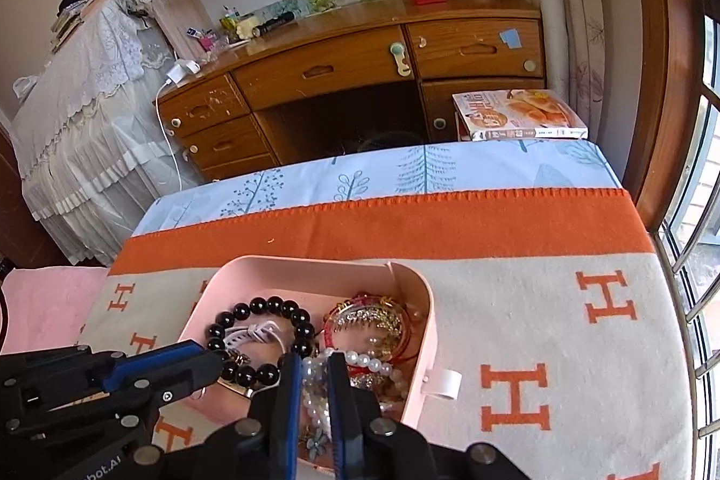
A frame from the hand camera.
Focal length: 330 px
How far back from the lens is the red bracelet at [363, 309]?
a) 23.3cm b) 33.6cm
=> a
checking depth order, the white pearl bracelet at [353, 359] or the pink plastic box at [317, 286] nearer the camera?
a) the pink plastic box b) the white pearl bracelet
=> b
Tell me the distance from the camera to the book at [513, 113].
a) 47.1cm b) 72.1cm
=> a
